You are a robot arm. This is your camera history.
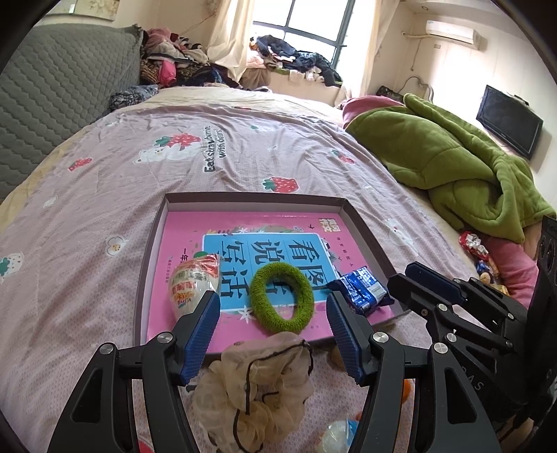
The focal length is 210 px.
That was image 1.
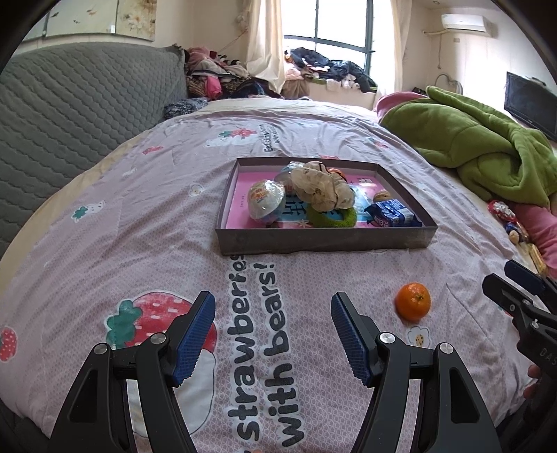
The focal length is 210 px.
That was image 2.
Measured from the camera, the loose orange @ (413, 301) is 16.6 centimeters away.
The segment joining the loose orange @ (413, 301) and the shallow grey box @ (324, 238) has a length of 12.0 centimeters.
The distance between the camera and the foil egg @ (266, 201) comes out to 24.7 centimeters.
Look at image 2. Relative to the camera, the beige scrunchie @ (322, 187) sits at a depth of 23.7 centimeters.
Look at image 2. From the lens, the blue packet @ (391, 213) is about 26.5 centimeters away.
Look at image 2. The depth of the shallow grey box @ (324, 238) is 23.8 centimeters.
